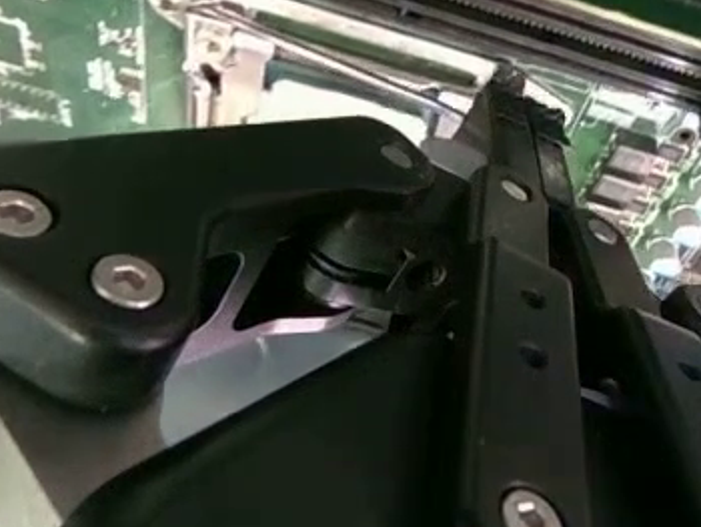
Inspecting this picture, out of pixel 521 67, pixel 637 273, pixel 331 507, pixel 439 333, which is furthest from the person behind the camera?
pixel 521 67

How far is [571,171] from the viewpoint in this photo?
0.648 feet

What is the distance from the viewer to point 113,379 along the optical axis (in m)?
0.074

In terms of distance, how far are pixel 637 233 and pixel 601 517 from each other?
0.148 m

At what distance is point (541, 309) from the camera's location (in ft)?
0.291

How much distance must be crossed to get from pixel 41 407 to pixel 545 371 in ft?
0.153

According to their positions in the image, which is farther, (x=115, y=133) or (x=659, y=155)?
(x=115, y=133)

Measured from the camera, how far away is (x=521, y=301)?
0.088 m

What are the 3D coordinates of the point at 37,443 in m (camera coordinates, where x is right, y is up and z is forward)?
(-0.026, -0.015, 0.072)

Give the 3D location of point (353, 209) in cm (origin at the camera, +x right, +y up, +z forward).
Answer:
(0.1, 0.7, 10.5)

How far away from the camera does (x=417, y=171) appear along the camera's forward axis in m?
0.111

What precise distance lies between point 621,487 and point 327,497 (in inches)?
1.25

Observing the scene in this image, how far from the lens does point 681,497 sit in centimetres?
7.4

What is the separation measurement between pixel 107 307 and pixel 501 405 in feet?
0.117

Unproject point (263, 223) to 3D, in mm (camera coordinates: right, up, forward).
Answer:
(-10, 5, 95)

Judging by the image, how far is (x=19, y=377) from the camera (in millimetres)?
76

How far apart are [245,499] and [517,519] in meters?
0.021

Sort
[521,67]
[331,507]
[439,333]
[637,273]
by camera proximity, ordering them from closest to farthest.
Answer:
[331,507], [439,333], [637,273], [521,67]

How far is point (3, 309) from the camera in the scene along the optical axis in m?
0.072

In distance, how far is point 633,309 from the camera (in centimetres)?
9.7

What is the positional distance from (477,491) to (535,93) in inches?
5.25

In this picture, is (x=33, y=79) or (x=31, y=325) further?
(x=33, y=79)

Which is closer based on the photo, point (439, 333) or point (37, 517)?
point (37, 517)
